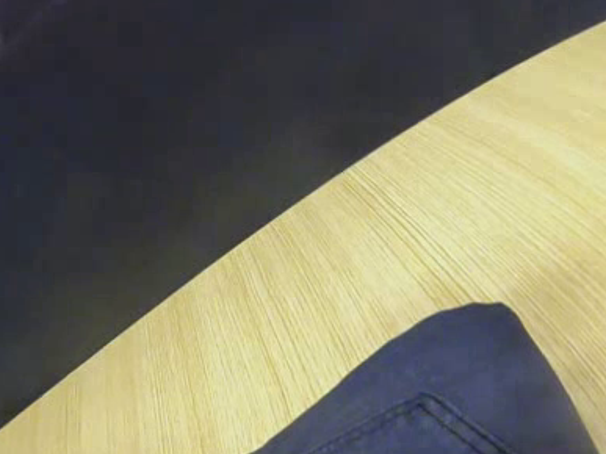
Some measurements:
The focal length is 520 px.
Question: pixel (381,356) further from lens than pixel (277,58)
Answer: no

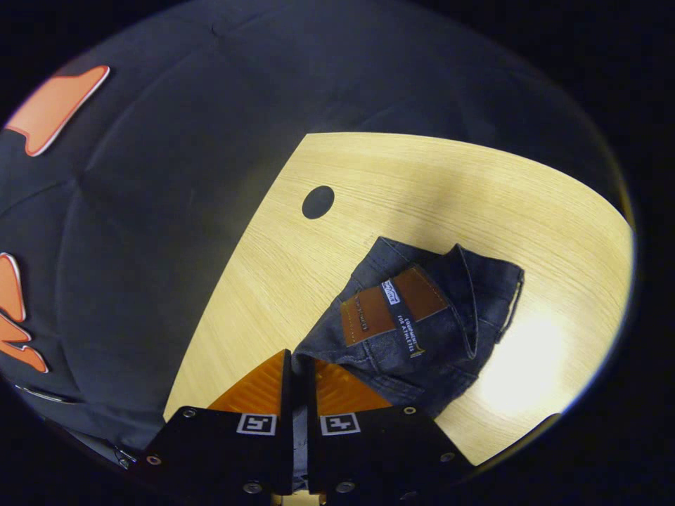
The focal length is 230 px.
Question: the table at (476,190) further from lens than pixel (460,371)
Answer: yes

